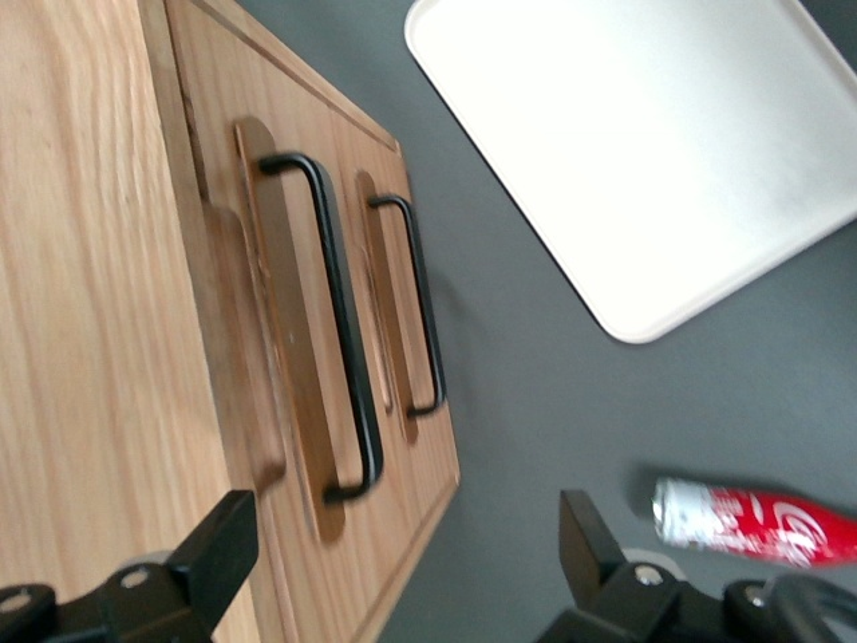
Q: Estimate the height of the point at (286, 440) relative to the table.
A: Approx. 0.308 m.
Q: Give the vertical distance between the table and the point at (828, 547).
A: Approx. 0.044 m.
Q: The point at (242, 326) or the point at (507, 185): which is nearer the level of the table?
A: The point at (507, 185).
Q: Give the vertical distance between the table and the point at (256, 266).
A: Approx. 0.305 m.
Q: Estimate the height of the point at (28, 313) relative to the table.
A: Approx. 0.345 m.
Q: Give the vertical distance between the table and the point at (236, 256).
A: Approx. 0.318 m.
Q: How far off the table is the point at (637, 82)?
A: Approx. 0.000 m.
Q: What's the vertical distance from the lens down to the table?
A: Approx. 0.508 m.
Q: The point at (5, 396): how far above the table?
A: Approx. 0.343 m.
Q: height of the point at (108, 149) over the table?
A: Approx. 0.350 m.
